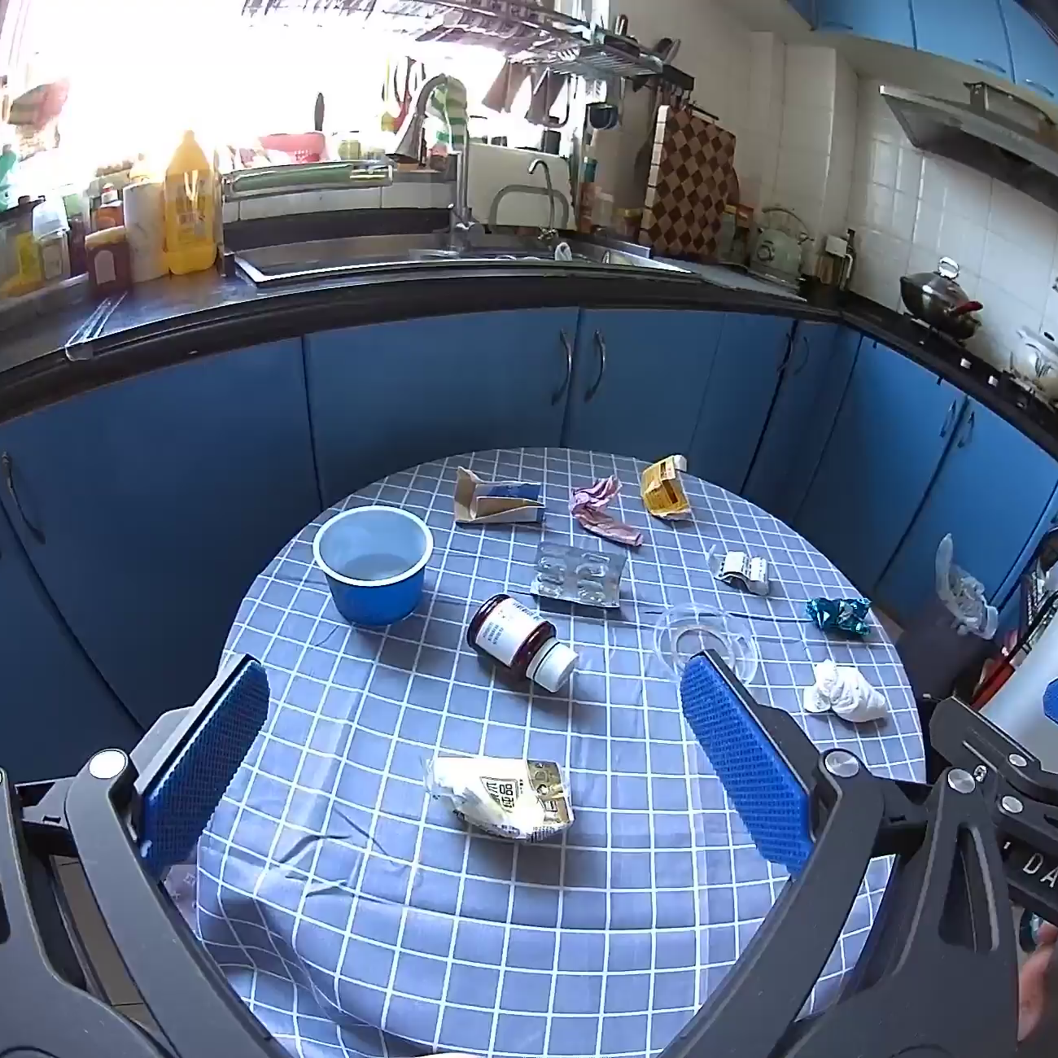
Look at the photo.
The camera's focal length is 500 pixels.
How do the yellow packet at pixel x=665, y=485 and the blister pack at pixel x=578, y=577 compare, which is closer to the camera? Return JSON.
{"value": "blister pack"}
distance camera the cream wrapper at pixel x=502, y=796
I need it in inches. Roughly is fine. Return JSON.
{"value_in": 10}
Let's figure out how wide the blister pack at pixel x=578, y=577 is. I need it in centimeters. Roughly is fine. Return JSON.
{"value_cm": 5}
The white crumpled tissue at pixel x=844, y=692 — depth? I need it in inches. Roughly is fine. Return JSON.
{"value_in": 11}
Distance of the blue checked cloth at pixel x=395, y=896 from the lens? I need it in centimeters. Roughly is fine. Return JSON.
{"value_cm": 21}
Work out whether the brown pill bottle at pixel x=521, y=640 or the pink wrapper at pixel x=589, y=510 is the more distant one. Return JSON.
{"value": "pink wrapper"}
